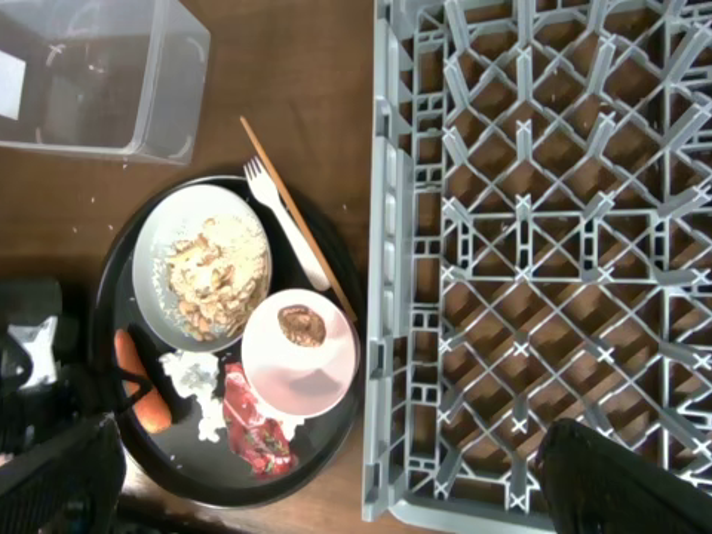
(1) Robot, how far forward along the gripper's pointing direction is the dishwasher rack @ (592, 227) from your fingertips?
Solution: 11.9 in
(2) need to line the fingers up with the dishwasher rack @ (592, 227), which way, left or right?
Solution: Right
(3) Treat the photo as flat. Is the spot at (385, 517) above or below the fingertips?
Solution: Below
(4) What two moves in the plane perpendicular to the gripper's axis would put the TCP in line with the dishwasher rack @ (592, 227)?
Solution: 8.3 in right / 2.5 in down
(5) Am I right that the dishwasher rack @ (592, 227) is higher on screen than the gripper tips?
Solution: Yes
